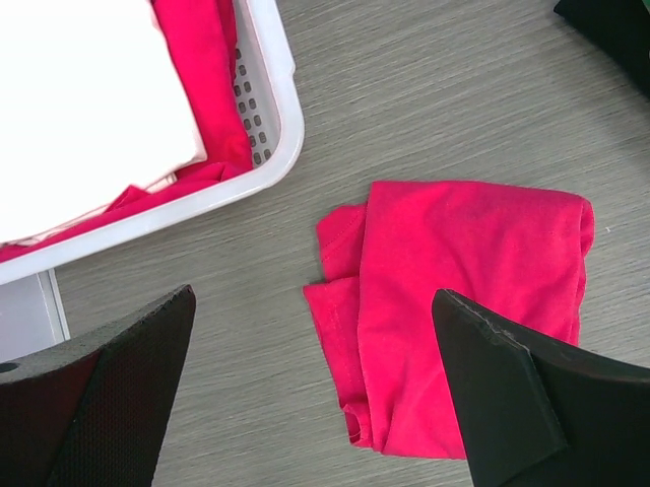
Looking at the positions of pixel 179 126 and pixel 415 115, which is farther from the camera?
pixel 415 115

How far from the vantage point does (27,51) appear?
11.87 inches

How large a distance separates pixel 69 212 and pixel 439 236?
0.964ft

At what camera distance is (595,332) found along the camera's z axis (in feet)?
0.984

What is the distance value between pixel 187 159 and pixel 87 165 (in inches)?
3.42

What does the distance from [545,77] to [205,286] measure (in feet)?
1.077

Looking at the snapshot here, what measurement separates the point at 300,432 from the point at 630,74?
383 mm

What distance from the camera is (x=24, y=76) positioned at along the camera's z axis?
30.7cm

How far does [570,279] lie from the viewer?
0.257 metres

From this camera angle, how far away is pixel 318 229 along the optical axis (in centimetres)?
32.2

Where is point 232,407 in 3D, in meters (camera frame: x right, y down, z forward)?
(-0.081, 0.140, 0.344)

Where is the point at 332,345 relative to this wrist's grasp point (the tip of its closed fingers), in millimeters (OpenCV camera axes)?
(9, 63, 173)

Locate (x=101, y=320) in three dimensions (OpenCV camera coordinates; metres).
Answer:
(-0.209, 0.069, 0.367)

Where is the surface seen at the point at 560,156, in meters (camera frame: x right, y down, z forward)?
(0.182, -0.069, 0.307)

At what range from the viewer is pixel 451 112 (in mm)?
321

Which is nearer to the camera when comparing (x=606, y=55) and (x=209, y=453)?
(x=606, y=55)

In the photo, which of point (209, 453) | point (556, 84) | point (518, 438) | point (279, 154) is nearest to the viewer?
point (518, 438)

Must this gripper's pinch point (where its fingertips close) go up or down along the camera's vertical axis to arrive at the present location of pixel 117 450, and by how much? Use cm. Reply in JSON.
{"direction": "down", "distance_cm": 2.9}

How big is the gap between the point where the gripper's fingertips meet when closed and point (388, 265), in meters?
0.156

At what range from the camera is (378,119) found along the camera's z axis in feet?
1.084

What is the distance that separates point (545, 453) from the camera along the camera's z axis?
0.253ft

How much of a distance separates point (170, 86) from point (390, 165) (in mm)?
181

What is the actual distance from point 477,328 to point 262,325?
0.256 metres

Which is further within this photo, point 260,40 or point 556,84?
point 556,84

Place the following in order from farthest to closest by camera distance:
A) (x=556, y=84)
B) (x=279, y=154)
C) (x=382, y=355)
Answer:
(x=556, y=84)
(x=382, y=355)
(x=279, y=154)

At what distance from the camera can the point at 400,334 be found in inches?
11.17

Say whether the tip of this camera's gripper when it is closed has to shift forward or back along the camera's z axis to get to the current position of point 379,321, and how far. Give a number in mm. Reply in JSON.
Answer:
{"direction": "forward", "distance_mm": 138}
